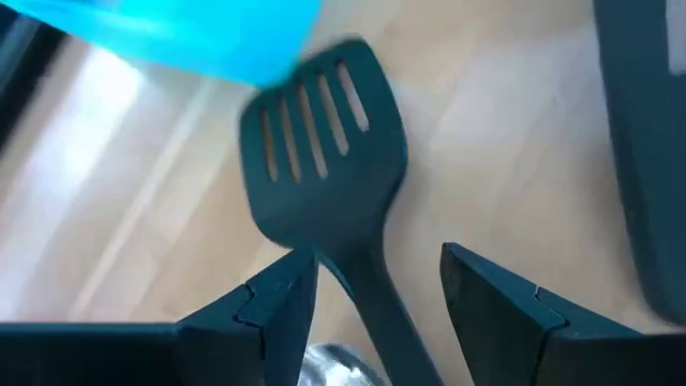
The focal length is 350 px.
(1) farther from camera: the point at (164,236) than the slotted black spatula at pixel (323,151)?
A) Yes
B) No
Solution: A
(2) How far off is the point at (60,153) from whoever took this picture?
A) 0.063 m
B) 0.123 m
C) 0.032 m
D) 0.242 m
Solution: D
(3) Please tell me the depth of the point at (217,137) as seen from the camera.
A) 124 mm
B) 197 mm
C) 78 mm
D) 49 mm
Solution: B
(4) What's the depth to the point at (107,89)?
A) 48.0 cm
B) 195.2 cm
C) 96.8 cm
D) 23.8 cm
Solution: D
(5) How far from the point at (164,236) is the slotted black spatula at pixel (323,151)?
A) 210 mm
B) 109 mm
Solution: B
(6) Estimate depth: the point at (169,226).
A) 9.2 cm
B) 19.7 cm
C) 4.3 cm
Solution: B
